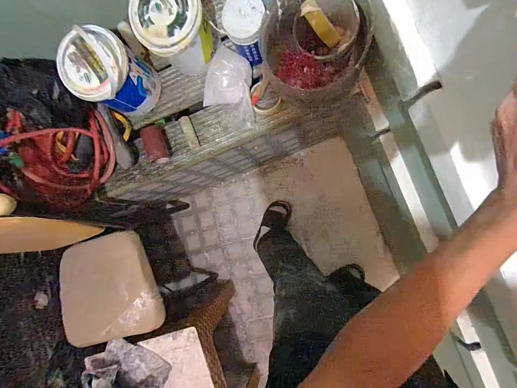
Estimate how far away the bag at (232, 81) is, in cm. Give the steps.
Edge pixels: (224, 44), (229, 127)
True size ≈ 22.9 cm
Apparent size = √((229 − 224)² + (127 − 44)²) = 83 px
Focal length ≈ 270 px
Depth = focal length × true size / apparent size = 270 × 22.9 / 83 = 74.5 cm
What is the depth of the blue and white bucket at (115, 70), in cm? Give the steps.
Edge pixels: (63, 37), (148, 112)
True size ≈ 31.5 cm
Apparent size = √((148 − 63)² + (112 − 37)²) = 113 px
Depth = focal length × true size / apparent size = 270 × 31.5 / 113 = 75.3 cm
